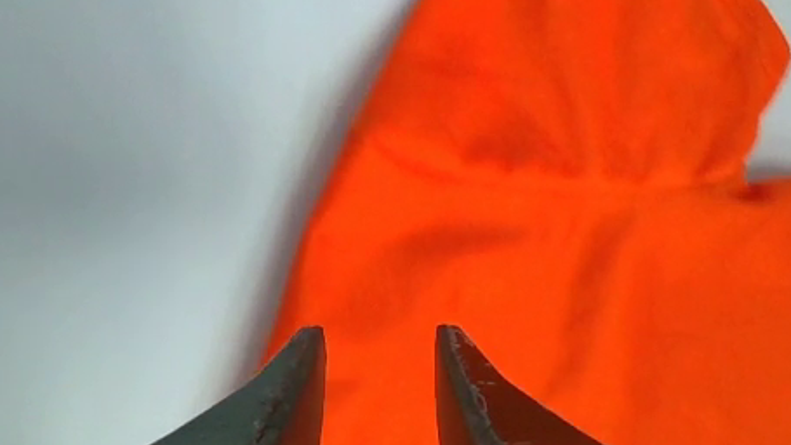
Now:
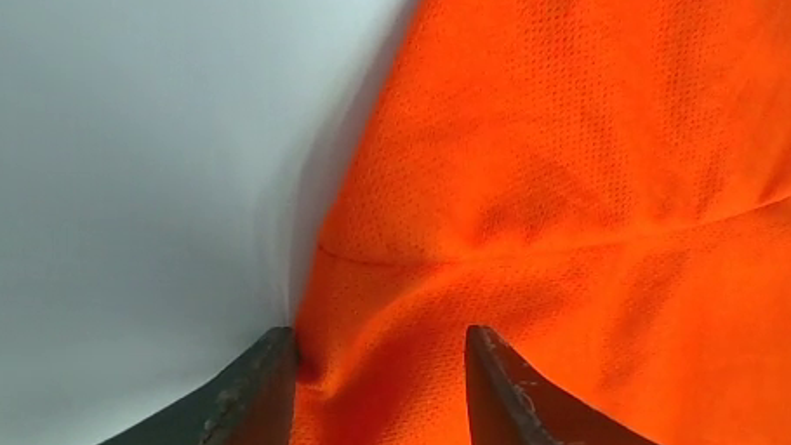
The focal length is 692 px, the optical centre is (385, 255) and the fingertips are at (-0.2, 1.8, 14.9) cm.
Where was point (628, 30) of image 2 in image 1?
[588, 22]
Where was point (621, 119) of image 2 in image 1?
[581, 90]
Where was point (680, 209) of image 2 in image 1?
[628, 174]
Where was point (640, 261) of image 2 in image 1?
[596, 211]
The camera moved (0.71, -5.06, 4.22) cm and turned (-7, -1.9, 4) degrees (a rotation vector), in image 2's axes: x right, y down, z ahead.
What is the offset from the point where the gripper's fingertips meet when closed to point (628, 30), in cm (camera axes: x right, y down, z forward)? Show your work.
In image 1: (588, 22)
Lens distortion: small
With the camera's turn undone = (588, 22) rotated by (7, 1.9, -4) degrees = (604, -95)
Disparity in y = -95 - 30 = -125 px
Pixels from centre = -95 - 255 = -350 px
Depth = (focal length · move down - pixels from centre · move ahead) / disparity = (692 · (-5.06) - (-350) · 4.22) / (-125) = (-3501.52 - (-1477)) / (-125) = -2024.52 / (-125) = 16.2 cm
Right of the camera = (x - centre x) · depth / focal length = (628 - 385) · 16.2 / 692 = 5.7 cm
Down from the camera = (y - centre y) · depth / focal length = (30 - 255) · 16.2 / 692 = -5.3 cm
From the fingertips = (right, down, depth) - fingertips = (5.7, -5.3, 16.2) - (-0.2, 1.8, 14.9) = (5.9, -7.1, 1.3) cm
Between the fingers? no
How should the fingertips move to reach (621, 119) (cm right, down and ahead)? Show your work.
In image 1: (581, 90)
Lens distortion: small
With the camera's turn undone = (581, 90) rotated by (7, 1.9, -4) degrees = (599, -20)
Disparity in y = -20 - 119 = -139 px
Pixels from centre = -20 - 255 = -275 px
Depth = (focal length · move down - pixels from centre · move ahead) / disparity = (692 · (-5.06) - (-275) · 4.22) / (-139) = (-3501.52 - (-1160.5)) / (-139) = -2341.02 / (-139) = 16.8 cm
Right of the camera = (x - centre x) · depth / focal length = (621 - 385) · 16.8 / 692 = 5.7 cm
Down from the camera = (y - centre y) · depth / focal length = (119 - 255) · 16.8 / 692 = -3.3 cm
From the fingertips = (right, down, depth) - fingertips = (5.7, -3.3, 16.8) - (-0.2, 1.8, 14.9) = (5.9, -5.1, 1.9) cm
Between the fingers? no
